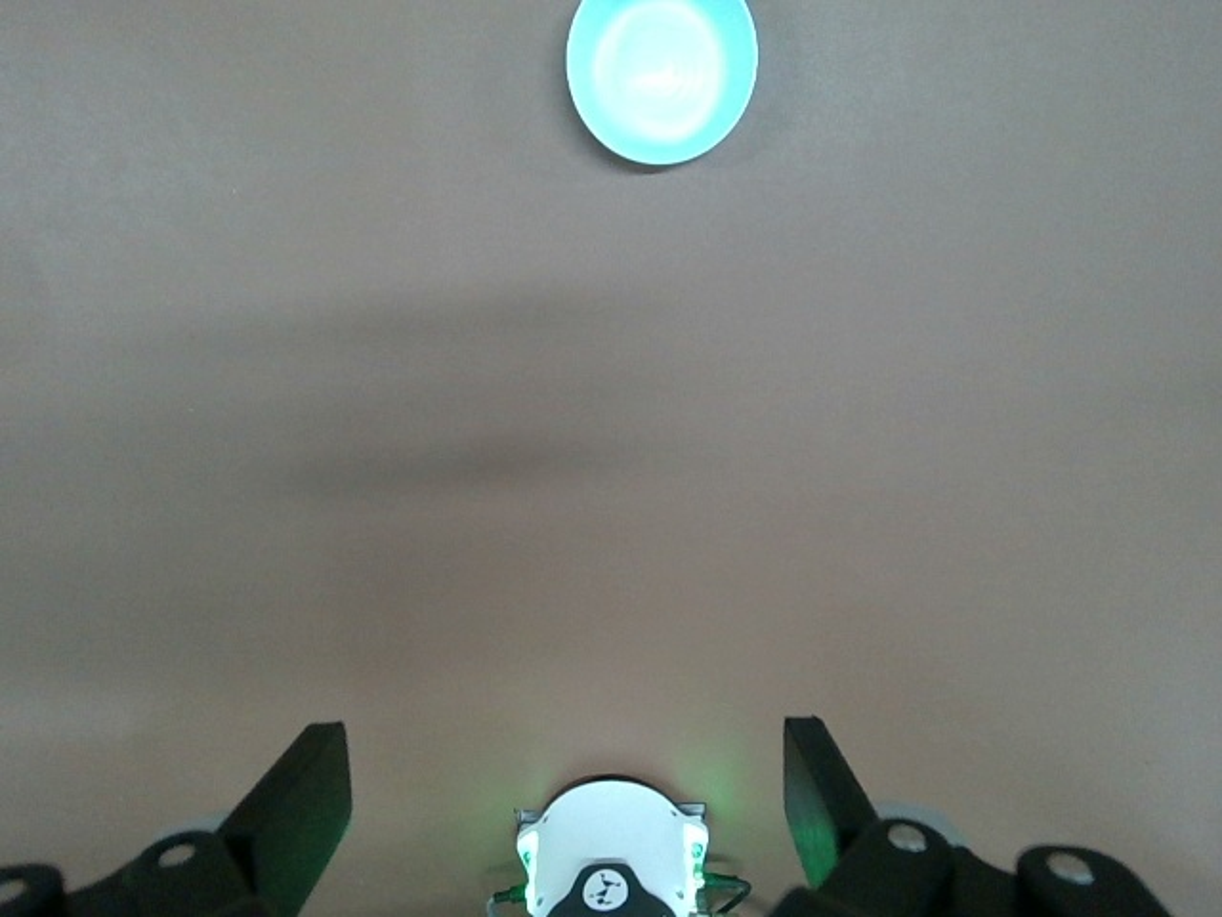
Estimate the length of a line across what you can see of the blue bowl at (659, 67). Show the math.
Real size ≈ 12.1 cm
Opposite edges: (569, 83), (753, 83)
Size in the image = 753 − 569 = 184 px
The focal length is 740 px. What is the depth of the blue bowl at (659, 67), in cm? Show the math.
Depth = focal length × real size ÷ size in the image = 740 × 12.1 ÷ 184 = 48.7 cm
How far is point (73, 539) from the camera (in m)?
0.623
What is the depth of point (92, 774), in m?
0.712
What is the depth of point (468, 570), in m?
0.630
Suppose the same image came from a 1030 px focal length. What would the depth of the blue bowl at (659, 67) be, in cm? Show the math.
Depth = focal length × real size ÷ size in the image = 1030 × 12.1 ÷ 184 = 67.7 cm
